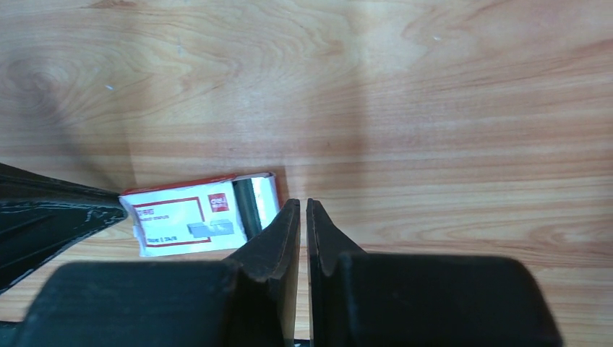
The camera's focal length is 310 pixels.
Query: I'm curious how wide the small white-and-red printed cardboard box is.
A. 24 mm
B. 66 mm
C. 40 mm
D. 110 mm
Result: C.
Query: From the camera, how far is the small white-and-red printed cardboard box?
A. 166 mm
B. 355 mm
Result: A.
